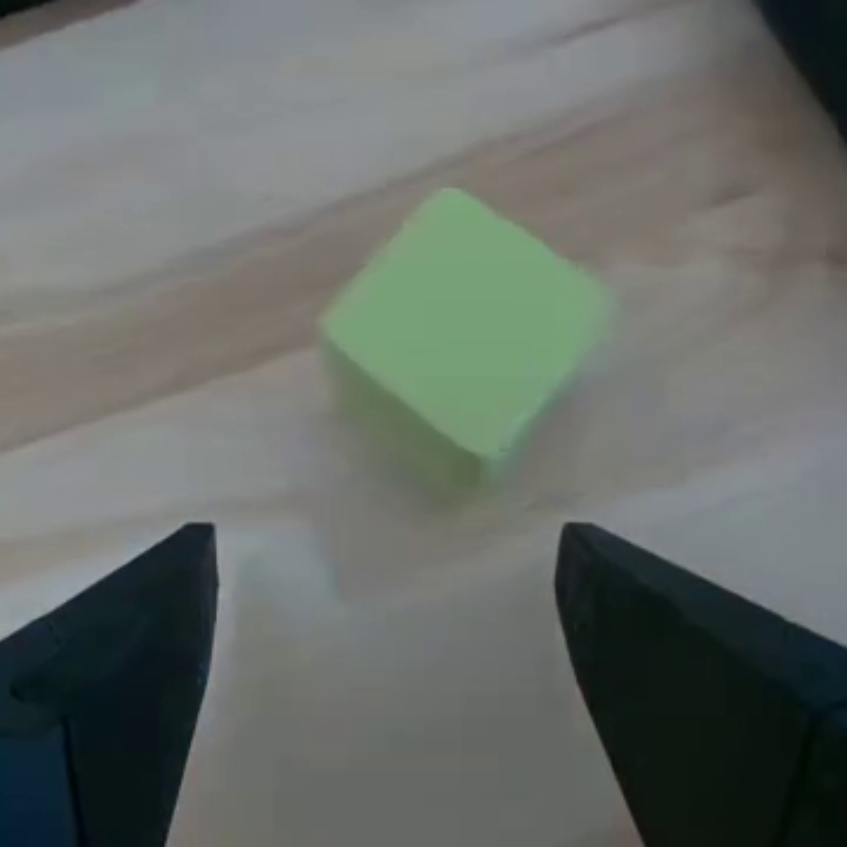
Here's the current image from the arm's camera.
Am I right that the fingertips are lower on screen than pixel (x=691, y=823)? No.
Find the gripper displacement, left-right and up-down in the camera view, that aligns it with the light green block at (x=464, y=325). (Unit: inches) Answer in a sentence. Shift it 0.4 inches to the right and 1.2 inches up.
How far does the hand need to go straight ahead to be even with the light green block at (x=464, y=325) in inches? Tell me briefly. 0.4 inches along the approach axis.
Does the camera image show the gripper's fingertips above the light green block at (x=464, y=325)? No.
